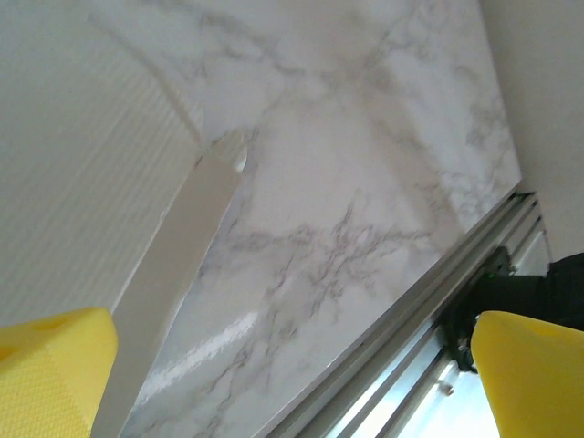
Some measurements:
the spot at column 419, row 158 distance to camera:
37.3 centimetres.
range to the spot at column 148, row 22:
19.6 centimetres.
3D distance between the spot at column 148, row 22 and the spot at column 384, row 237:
23.8 centimetres.
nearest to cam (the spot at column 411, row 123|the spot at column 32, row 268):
The spot at column 32, row 268.
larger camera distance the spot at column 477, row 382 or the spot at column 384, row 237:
The spot at column 477, row 382.
